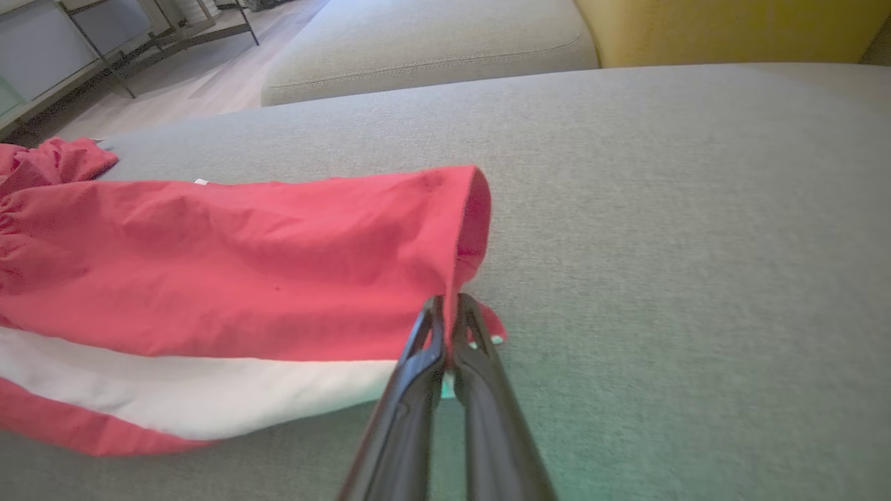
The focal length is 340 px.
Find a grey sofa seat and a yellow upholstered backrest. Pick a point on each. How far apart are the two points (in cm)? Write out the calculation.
Grey sofa seat: at (422, 42), depth ≈ 51.7 cm
Yellow upholstered backrest: at (651, 32), depth ≈ 42.0 cm
Difference across the image ≈ 30.0 cm
Depth difference = 51.7 − 42.0 = 9.7 cm
Total distance = √(difference across the image² + depth difference²) = √(30.0² + 9.7²) = 31.5 cm
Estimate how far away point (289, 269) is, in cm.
15.3
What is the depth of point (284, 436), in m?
0.16
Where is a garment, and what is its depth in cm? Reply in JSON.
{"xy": [211, 303], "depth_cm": 15.6}
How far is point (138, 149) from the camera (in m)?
0.38
